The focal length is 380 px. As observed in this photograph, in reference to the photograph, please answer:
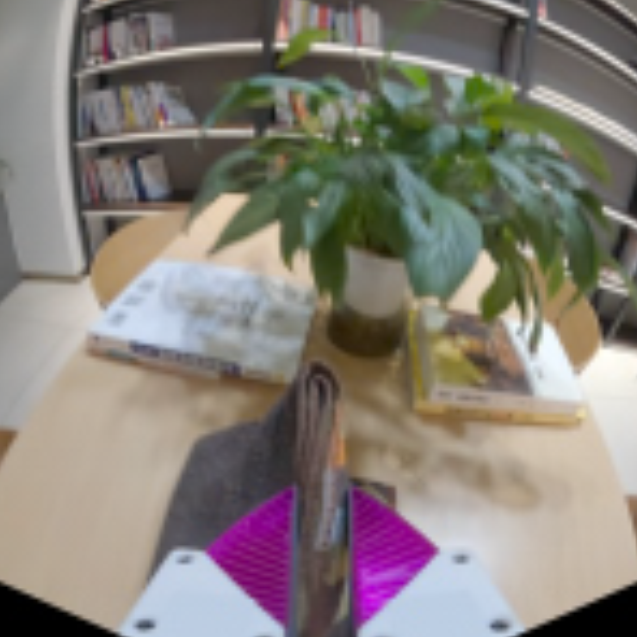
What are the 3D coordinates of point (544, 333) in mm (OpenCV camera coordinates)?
(317, 16, 461)

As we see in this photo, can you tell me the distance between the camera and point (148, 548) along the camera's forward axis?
235 millimetres

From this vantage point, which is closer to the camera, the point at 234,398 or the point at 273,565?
the point at 273,565

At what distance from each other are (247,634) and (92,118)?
2285mm

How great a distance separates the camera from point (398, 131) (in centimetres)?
28.4

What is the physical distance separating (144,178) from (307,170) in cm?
184.6

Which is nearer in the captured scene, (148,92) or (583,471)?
(583,471)

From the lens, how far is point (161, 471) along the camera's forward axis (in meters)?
0.299

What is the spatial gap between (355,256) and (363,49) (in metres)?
1.396

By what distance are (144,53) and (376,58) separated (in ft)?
3.697

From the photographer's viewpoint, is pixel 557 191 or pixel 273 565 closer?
pixel 273 565

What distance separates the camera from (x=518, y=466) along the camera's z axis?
330 millimetres

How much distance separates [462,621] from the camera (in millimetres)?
59

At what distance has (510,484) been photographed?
0.313 m

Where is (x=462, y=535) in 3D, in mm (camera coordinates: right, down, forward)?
(126, 186, 269)

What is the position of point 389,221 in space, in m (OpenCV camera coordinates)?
(0.047, -0.065, 0.244)

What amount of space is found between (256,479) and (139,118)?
6.386 ft

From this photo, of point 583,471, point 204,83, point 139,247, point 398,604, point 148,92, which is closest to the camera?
point 398,604

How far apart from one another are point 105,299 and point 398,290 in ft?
1.635

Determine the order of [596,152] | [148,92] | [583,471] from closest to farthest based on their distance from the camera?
[596,152], [583,471], [148,92]

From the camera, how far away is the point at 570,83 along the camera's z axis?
130.8cm

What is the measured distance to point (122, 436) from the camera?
32.2 centimetres

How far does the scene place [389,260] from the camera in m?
0.378
